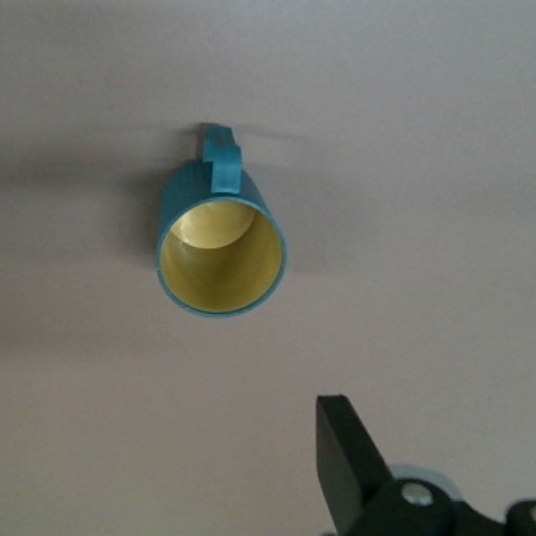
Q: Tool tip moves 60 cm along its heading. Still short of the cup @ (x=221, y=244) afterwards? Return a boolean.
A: false
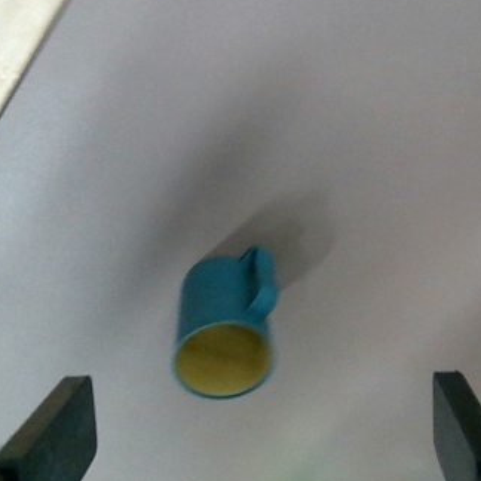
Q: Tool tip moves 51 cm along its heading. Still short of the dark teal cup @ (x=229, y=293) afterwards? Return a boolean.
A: false
